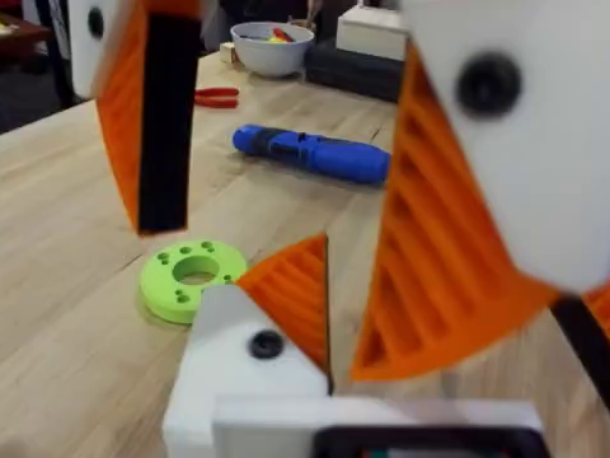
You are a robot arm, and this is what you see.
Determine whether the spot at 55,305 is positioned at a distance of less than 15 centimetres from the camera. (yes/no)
No
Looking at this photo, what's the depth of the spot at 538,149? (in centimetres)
Estimated at 6.9 centimetres.
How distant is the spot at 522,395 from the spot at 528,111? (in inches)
Just about 12.7 inches.
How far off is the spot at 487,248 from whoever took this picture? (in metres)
Depth: 0.088 metres.
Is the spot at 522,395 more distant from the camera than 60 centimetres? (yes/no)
No
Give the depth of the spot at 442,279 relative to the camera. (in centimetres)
The spot at 442,279 sits about 10.0 centimetres away.
